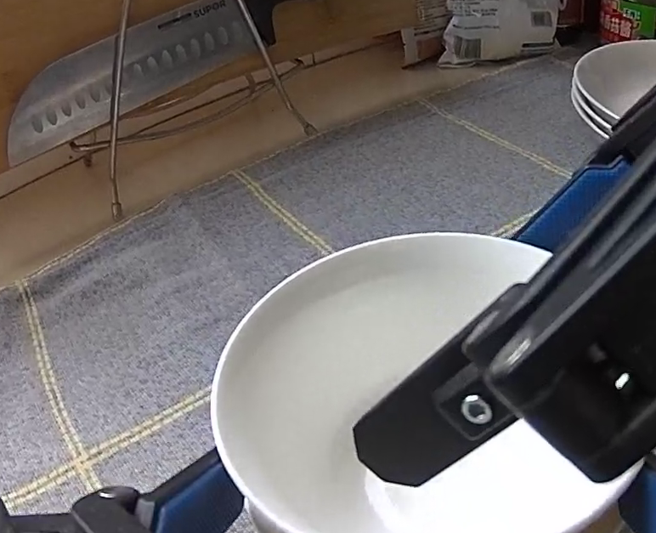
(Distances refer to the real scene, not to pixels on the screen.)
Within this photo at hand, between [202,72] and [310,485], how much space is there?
0.300 meters

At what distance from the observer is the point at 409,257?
0.191 m

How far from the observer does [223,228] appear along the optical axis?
0.350 metres

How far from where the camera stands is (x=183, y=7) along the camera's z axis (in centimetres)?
36.1

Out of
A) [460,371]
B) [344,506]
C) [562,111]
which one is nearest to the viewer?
[460,371]

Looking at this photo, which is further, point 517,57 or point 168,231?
point 517,57

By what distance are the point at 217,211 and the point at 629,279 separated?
0.324 meters

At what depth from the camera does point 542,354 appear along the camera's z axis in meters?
0.060

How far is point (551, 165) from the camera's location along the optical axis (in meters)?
0.362

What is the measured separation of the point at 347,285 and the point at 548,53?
15.82 inches

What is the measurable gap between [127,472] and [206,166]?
23.1 centimetres

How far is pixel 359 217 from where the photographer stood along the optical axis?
1.126 ft

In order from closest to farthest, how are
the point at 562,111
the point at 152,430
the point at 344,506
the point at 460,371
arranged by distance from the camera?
1. the point at 460,371
2. the point at 344,506
3. the point at 152,430
4. the point at 562,111

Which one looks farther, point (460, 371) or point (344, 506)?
point (344, 506)

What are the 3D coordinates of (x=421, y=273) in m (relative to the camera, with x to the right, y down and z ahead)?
(0.028, 0.002, 0.191)

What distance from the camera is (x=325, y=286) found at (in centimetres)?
18.8

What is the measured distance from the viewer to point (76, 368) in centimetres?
28.0

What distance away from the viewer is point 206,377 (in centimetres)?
26.5

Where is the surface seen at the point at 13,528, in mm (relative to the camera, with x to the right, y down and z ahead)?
(-52, 40, 86)

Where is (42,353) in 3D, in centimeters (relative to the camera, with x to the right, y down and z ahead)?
(-14.3, 4.0, 29.1)

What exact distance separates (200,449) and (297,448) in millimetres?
89

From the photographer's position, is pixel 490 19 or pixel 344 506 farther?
pixel 490 19

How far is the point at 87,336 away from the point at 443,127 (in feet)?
0.852
